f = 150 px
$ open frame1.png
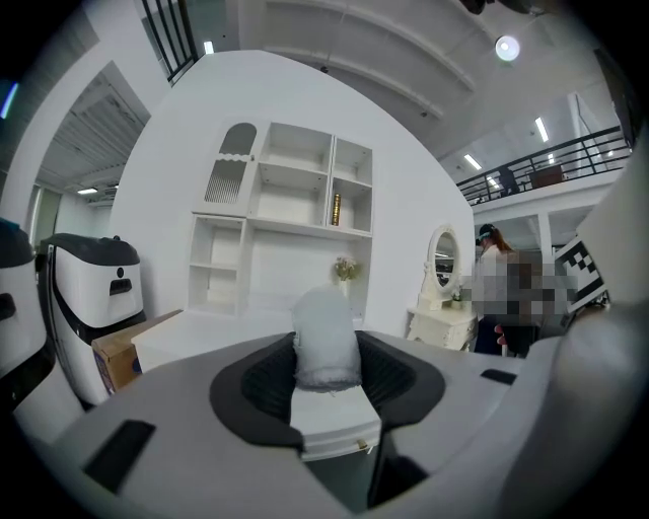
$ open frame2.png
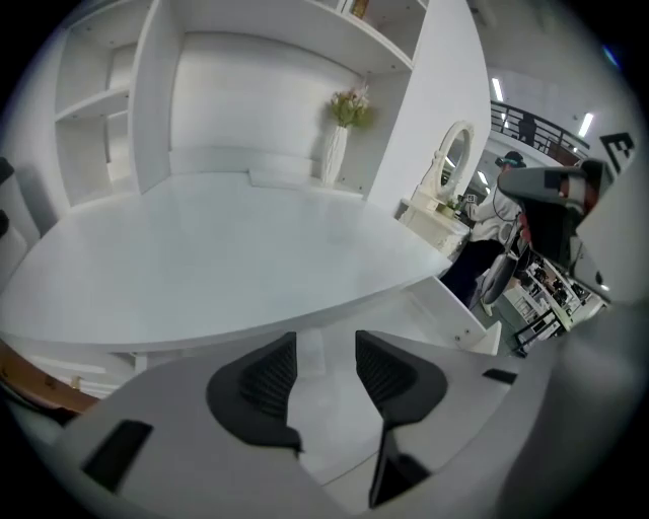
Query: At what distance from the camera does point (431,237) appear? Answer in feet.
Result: about 3 feet
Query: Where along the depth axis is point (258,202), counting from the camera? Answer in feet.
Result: about 1 foot
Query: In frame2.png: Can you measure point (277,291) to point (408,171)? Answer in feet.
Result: about 4 feet
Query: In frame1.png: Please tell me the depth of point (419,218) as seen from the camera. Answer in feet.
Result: about 4 feet
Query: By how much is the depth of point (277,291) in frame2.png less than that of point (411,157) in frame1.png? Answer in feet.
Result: 4 feet
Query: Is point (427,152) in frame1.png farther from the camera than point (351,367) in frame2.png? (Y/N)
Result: Y
